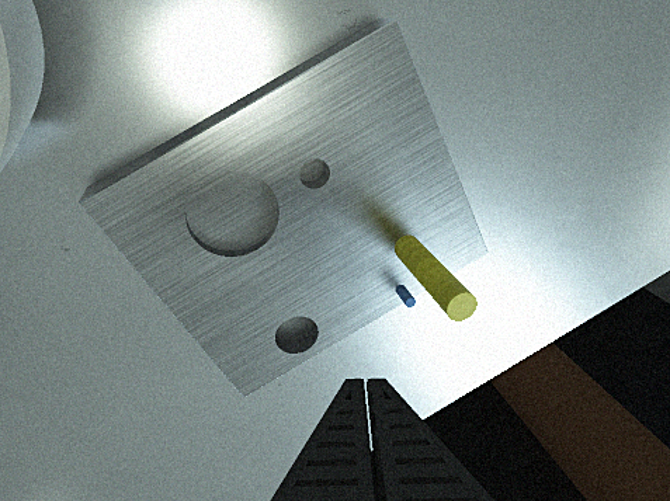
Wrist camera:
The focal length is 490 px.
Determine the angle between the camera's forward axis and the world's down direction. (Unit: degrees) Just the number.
30
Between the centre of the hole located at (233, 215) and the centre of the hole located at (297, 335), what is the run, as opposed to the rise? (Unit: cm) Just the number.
6.3
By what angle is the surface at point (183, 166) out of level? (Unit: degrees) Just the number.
0
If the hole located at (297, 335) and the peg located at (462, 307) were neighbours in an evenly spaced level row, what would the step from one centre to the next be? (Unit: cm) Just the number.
6.1
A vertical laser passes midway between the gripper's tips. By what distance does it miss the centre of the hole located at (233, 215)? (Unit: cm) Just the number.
4.0
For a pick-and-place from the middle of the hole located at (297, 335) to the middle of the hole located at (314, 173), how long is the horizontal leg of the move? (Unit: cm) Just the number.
7.4
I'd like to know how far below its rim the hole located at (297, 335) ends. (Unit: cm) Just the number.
1.0
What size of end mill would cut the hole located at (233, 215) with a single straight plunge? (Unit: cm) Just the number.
3.5
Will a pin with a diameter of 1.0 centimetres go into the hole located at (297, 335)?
Yep.
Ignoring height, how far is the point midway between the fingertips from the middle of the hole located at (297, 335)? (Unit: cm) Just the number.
3.3
